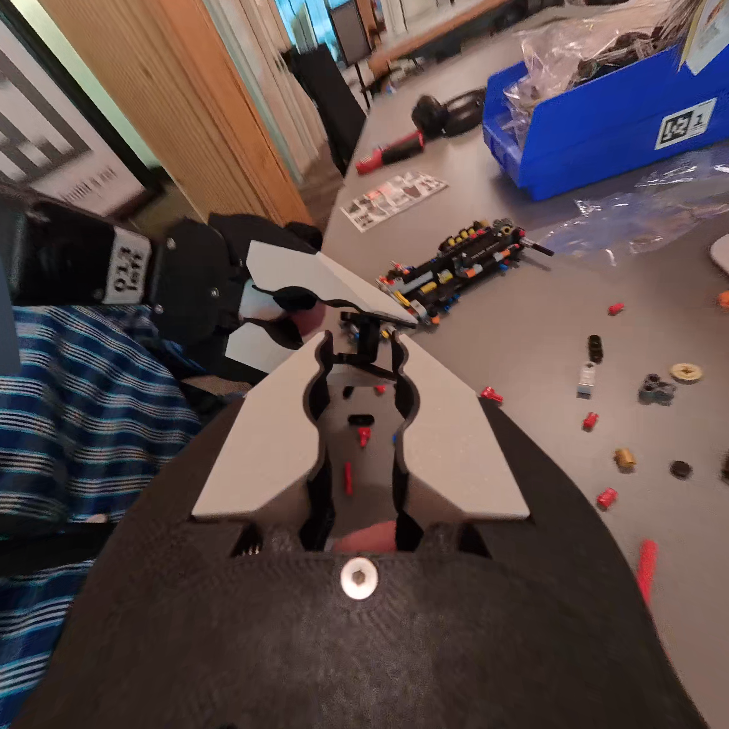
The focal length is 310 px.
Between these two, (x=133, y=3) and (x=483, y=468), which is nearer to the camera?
(x=483, y=468)

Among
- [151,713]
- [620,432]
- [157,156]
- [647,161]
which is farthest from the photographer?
[157,156]

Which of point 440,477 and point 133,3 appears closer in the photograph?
point 440,477

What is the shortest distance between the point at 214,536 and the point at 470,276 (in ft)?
1.01

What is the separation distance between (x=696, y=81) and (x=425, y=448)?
0.45 metres

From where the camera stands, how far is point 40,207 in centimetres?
11.3

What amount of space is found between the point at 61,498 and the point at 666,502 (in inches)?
13.29

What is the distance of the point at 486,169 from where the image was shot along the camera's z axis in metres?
0.49

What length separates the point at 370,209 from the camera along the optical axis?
0.55m

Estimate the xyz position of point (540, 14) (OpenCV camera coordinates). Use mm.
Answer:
(712, -1419, 1254)

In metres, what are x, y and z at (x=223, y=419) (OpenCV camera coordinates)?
(-0.039, 0.015, 0.085)

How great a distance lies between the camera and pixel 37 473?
0.580 feet

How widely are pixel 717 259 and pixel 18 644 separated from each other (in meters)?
0.49

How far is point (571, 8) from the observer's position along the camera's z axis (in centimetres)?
108.2

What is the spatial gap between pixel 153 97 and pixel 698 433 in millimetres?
830

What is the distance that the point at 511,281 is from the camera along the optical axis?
304 millimetres

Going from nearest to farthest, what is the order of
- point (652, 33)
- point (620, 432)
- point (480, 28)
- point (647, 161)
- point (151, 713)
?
point (151, 713)
point (620, 432)
point (652, 33)
point (647, 161)
point (480, 28)

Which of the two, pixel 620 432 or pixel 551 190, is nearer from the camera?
pixel 620 432

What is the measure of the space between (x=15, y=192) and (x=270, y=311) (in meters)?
0.12

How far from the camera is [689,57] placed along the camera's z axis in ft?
0.80

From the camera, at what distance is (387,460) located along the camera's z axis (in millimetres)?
230

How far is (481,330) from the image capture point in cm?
27.8

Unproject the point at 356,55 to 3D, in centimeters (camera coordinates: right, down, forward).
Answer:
(-5.4, -212.0, 212.0)
